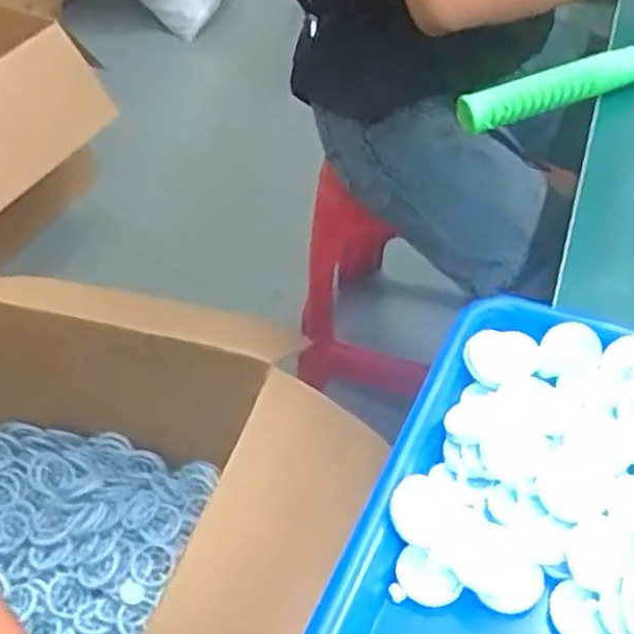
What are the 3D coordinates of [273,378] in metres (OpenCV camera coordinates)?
(-0.047, 0.067, 0.866)

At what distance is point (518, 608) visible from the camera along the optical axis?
351 mm

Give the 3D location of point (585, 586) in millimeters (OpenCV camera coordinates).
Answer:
(116, 117, 349)

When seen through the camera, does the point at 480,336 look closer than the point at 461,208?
Yes

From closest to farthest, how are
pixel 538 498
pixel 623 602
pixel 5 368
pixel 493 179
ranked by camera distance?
1. pixel 623 602
2. pixel 538 498
3. pixel 493 179
4. pixel 5 368

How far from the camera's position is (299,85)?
106.7 centimetres

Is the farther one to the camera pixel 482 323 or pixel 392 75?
pixel 392 75

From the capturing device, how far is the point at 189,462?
3.603ft

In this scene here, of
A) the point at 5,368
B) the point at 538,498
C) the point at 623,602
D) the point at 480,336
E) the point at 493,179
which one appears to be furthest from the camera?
the point at 5,368

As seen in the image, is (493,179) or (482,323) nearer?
(482,323)

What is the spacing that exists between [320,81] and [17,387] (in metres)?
0.591

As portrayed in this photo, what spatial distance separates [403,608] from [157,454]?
0.806 m

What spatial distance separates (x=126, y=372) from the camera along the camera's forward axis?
3.300 feet

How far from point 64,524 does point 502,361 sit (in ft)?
2.687

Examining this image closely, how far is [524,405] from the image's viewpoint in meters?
0.412

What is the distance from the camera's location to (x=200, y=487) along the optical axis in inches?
43.00

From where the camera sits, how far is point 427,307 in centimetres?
156.1

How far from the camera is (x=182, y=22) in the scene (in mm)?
2292

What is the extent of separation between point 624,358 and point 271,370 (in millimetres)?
507

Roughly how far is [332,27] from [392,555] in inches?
29.77

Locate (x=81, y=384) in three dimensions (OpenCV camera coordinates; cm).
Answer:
(-31.3, 9.1, 107.8)

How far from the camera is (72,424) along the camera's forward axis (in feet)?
3.760

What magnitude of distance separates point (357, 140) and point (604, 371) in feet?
1.974
